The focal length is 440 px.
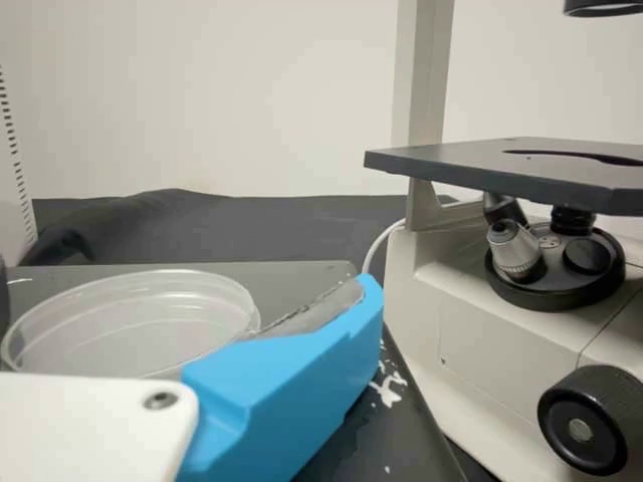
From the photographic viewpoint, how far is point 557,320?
258mm

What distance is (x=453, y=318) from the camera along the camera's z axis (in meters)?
0.308

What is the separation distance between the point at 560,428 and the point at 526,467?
0.058 m

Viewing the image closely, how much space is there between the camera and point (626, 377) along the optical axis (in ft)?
0.703

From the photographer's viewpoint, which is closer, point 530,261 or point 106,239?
point 530,261

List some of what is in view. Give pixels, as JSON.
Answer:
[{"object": "dish", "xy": [132, 321]}]

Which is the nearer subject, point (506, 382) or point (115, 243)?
point (506, 382)

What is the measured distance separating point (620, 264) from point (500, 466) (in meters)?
0.143

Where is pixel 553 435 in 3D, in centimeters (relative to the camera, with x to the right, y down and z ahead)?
(11.8, 10.0, 22.6)

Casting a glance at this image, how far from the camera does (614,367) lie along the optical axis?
0.221 meters

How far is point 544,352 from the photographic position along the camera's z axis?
0.254 m

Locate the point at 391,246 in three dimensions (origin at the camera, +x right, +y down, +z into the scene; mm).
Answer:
(56, 5, 351)

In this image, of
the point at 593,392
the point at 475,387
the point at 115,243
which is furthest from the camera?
the point at 115,243

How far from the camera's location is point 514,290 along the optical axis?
27.3 cm

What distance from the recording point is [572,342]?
0.799 feet

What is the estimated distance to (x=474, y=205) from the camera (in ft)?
1.074

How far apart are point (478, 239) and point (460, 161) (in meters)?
0.090
